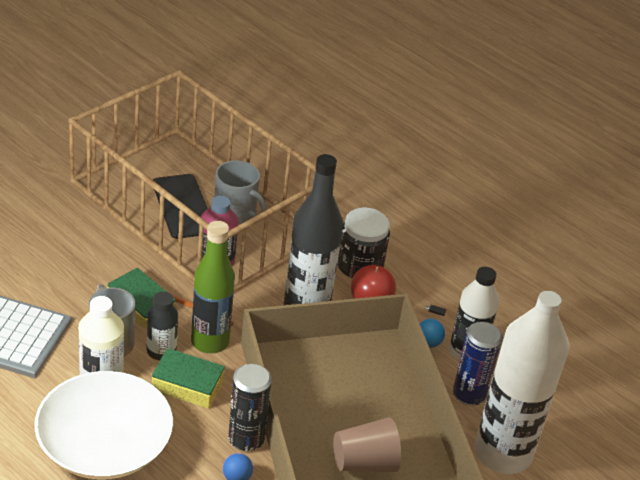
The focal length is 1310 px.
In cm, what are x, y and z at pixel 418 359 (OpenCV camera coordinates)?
(15.1, 18.3, 200.3)

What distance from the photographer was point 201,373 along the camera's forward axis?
193.3cm

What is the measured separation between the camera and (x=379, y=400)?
6.475 feet

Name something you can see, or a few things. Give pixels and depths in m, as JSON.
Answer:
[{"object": "can", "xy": [249, 407], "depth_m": 1.810}, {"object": "bottle", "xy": [315, 240], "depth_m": 1.968}]

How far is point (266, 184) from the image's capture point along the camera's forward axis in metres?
2.285

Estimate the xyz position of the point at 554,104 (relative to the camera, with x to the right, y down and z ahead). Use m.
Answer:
(0.470, -0.272, 2.624)

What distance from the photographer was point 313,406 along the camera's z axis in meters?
1.951

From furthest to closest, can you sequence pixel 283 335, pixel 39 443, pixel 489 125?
1. pixel 489 125
2. pixel 283 335
3. pixel 39 443

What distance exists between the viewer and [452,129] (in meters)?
2.524

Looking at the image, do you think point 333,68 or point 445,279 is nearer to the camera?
point 445,279

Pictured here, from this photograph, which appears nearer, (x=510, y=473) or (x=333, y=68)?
(x=510, y=473)

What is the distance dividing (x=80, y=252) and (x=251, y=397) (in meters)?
0.507

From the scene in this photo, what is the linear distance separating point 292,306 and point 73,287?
1.193ft

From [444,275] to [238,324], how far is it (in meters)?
0.373

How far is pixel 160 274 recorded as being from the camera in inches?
84.04

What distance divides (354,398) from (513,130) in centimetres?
79.7

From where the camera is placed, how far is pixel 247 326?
1973 millimetres

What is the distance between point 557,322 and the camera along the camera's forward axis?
1.739 meters
